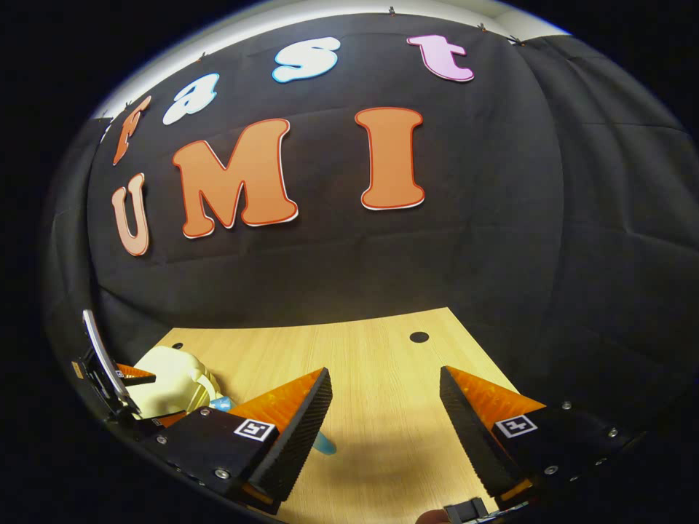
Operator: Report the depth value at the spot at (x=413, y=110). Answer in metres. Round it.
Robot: It's 0.45 m away.
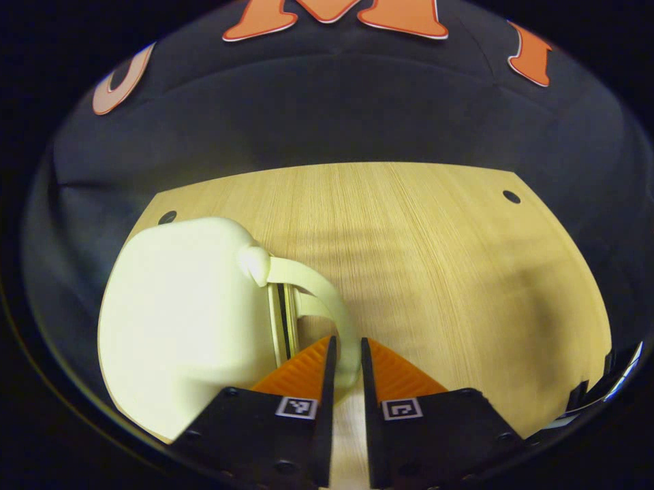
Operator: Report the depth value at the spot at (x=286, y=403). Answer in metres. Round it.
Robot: It's 0.06 m away.
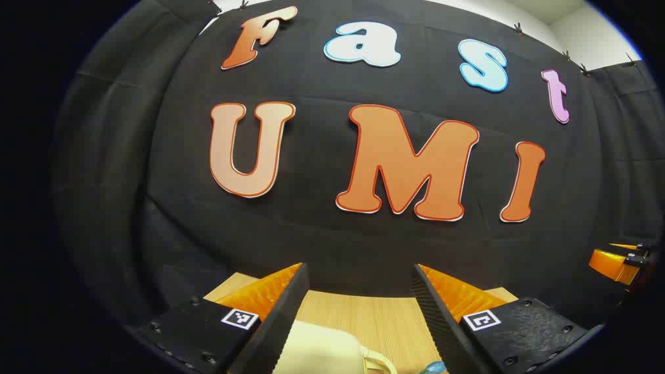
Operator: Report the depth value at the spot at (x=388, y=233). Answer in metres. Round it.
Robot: It's 0.59 m away.
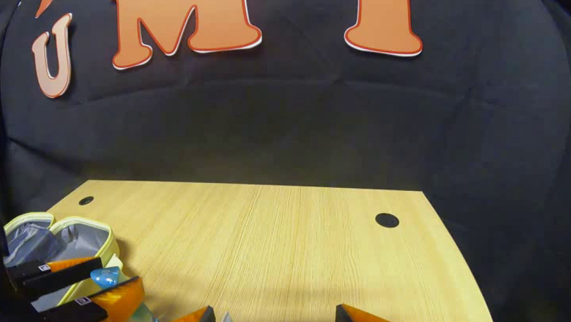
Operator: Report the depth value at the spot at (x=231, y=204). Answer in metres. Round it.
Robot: It's 0.56 m away.
